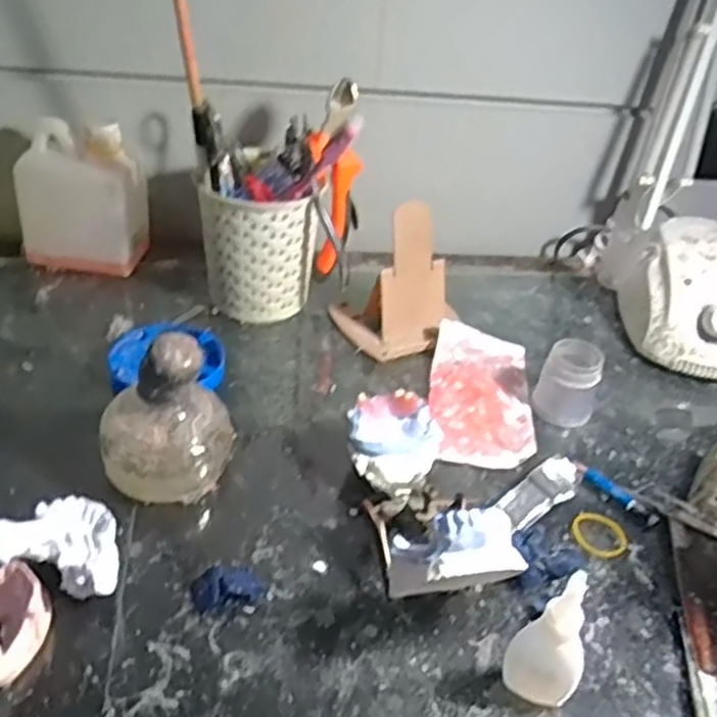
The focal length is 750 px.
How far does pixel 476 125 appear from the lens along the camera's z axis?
2.323 feet

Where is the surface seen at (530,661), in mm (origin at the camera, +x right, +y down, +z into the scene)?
(83, 146, 364)

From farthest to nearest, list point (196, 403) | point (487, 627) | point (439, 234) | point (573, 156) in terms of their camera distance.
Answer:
point (439, 234)
point (573, 156)
point (196, 403)
point (487, 627)

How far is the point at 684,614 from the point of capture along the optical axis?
0.42 meters

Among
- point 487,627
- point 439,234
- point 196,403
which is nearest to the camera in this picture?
point 487,627

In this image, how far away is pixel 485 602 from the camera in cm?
41.9

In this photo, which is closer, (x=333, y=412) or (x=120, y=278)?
(x=333, y=412)

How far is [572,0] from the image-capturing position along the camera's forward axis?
730 millimetres

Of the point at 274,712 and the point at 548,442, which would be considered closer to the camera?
the point at 274,712

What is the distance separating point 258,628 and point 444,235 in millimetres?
496

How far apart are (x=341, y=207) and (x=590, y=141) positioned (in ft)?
0.85

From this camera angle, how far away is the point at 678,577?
44.0 centimetres

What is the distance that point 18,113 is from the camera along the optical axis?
62.8 centimetres

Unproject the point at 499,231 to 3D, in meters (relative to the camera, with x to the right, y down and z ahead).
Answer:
(0.145, -0.130, 0.772)

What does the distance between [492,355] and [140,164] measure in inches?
13.75

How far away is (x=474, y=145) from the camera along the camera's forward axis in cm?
72.3

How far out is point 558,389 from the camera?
530 mm

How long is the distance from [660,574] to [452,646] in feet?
0.45

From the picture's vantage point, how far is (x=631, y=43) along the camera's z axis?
2.250ft

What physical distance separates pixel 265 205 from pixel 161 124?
175 mm

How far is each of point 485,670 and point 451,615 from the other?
3.4 cm

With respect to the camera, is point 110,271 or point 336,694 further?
point 110,271

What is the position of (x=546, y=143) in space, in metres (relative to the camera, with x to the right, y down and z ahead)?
(0.175, -0.200, 0.702)
